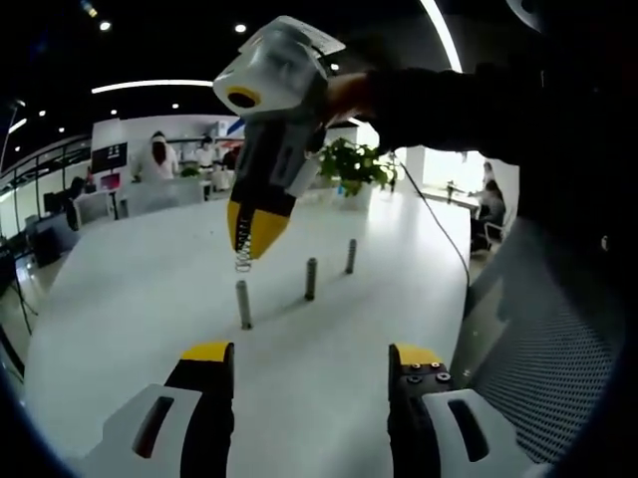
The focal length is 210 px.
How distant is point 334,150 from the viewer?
882mm

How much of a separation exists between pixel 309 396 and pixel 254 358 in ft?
0.221

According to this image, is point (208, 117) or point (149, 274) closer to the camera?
point (149, 274)

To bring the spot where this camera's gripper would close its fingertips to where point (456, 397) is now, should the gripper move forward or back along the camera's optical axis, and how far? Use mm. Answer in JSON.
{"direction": "back", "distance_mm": 69}

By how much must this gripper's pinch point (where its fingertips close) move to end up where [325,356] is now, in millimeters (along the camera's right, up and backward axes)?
(5, -51, -76)

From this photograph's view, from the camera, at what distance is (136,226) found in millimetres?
589

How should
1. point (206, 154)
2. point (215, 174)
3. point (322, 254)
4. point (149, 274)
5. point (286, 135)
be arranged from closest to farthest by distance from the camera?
point (286, 135)
point (149, 274)
point (322, 254)
point (215, 174)
point (206, 154)

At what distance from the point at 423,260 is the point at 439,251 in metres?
0.102

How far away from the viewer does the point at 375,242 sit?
1.724 ft

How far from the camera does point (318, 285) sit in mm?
321

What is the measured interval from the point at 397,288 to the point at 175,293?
34.6 centimetres

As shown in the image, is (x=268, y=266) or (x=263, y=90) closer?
(x=263, y=90)

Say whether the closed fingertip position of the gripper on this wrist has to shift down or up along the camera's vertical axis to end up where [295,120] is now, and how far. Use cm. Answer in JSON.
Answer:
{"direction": "up", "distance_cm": 16.1}

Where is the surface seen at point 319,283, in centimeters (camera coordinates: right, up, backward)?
(0.5, -5.7, -32.7)

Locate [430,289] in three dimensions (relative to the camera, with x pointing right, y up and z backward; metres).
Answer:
(0.193, -0.073, -0.316)

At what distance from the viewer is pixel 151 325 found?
19.0 cm

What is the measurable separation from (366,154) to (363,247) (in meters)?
0.530

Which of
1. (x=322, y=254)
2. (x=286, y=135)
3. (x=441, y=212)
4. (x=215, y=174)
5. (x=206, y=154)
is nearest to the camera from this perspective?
(x=286, y=135)

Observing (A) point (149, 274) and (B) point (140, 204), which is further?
(B) point (140, 204)

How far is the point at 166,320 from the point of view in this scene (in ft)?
0.674

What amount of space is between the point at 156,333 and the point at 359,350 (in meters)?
0.235

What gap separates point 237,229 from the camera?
0.592ft

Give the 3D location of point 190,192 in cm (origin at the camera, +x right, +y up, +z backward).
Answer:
(-73.0, 31.3, -104.6)

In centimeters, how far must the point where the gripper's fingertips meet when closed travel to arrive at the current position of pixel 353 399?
8.1

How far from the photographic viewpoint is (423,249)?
0.498 metres

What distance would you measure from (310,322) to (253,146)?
19.9 centimetres

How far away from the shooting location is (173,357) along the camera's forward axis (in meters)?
0.158
